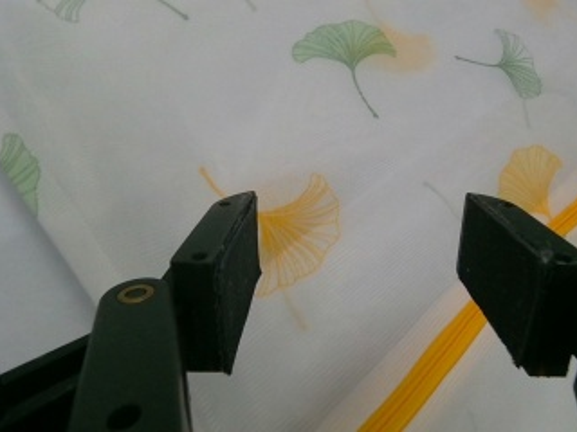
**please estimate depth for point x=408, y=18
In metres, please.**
0.215 m.

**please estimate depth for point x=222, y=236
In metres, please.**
0.084 m.

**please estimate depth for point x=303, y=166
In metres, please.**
0.173 m.

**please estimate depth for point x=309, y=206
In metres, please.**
0.167 m.

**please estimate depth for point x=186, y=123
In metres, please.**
0.168 m.

